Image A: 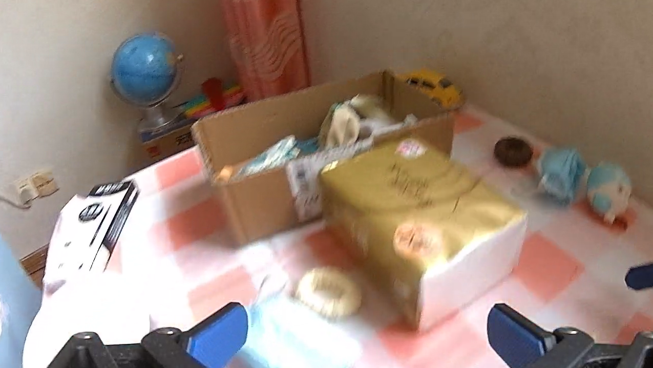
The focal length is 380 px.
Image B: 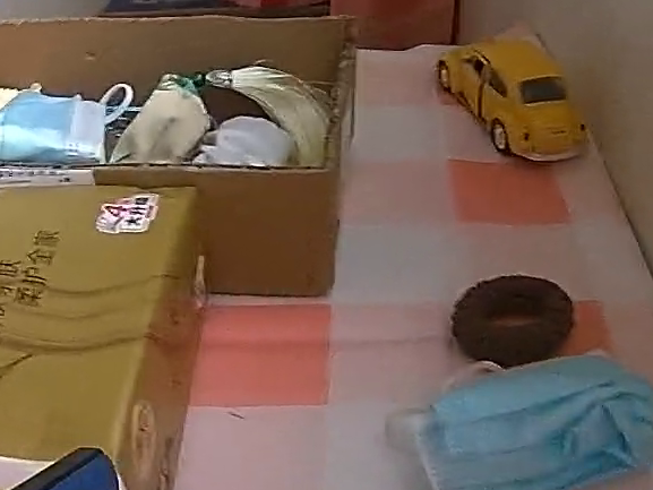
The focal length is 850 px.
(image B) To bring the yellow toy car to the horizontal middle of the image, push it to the left.
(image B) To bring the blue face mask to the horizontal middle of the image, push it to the left.
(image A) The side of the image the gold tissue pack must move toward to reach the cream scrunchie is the left.
